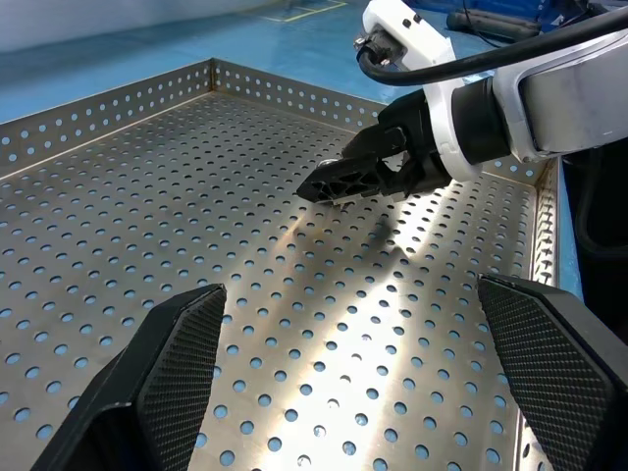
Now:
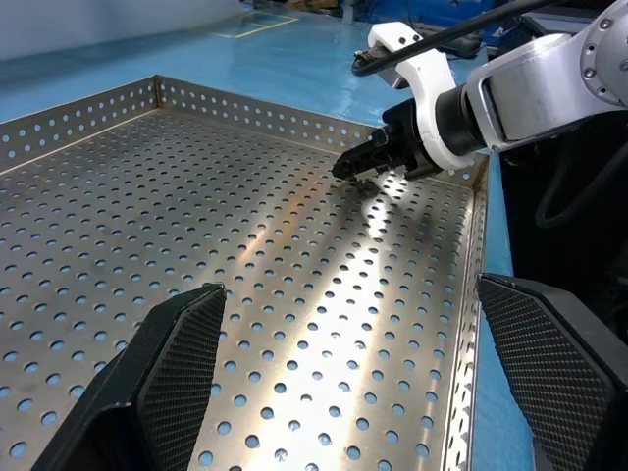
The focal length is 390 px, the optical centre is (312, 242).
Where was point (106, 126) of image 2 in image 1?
[164, 107]
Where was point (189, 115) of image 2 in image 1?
[243, 99]
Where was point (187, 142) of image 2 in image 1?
[242, 127]
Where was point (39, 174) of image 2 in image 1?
[103, 153]
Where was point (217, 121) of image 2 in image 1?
[271, 106]
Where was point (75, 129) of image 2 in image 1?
[135, 109]
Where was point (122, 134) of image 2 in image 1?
[178, 117]
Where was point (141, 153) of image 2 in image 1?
[197, 136]
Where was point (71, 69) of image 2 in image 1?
[128, 49]
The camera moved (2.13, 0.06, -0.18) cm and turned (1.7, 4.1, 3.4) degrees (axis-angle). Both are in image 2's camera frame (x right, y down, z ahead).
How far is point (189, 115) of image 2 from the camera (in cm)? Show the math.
Match in image 1: (243, 99)
Lens distortion: small
With the camera's turn undone = (243, 99) rotated by (-1.7, -4.1, -3.4) degrees = (207, 115)
Disparity in x = 207 - 189 = 18 px
Pixels from centre = 207 - 312 = -105 px
Depth = (focal length * move right - pixels from centre * move ahead) / disparity = (390 * 2.13 - (-105) * (-0.18)) / 18 = (830.7 - 18.9) / 18 = 811.8 / 18 = 45.1 cm
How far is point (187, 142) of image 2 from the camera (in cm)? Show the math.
Match in image 1: (242, 127)
Lens distortion: small
With the camera's turn undone = (242, 127) rotated by (-1.7, -4.1, -3.4) degrees = (207, 143)
Disparity in x = 207 - 187 = 20 px
Pixels from centre = 207 - 312 = -105 px
Depth = (focal length * move right - pixels from centre * move ahead) / disparity = (390 * 2.13 - (-105) * (-0.18)) / 20 = (830.7 - 18.9) / 20 = 811.8 / 20 = 40.6 cm
